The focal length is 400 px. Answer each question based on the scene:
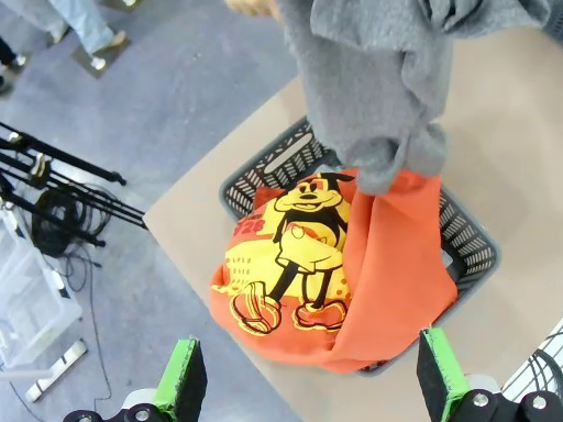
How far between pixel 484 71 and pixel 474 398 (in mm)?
662

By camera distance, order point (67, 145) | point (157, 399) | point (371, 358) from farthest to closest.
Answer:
point (67, 145) > point (371, 358) > point (157, 399)

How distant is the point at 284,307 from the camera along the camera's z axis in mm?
400

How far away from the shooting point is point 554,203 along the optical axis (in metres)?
0.529

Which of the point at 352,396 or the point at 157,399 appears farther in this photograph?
the point at 352,396

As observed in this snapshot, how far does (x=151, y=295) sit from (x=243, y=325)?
1.312 metres

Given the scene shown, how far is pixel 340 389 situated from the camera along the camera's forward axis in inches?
21.08

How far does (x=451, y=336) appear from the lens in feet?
1.706

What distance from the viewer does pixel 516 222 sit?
1.761ft

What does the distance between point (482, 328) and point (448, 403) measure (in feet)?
1.630

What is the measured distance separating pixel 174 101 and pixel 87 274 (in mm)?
899

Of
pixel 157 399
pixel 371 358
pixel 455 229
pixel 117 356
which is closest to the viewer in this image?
pixel 157 399

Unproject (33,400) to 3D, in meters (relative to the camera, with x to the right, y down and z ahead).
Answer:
(-1.240, 0.927, 1.548)

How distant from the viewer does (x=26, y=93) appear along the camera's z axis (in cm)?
209.4

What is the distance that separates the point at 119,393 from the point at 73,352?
11.80 inches

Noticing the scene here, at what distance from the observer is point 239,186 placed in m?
0.530

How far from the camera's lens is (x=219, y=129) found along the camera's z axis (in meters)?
1.704

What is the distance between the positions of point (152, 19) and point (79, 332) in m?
1.686

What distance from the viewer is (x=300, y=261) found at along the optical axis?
40.2 centimetres

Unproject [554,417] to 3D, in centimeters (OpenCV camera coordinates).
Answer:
(6.9, 5.2, 7.4)

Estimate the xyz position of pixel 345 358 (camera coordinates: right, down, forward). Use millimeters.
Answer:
(64, 149, 379)

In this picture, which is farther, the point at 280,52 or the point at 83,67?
the point at 83,67

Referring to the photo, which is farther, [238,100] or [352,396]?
[238,100]
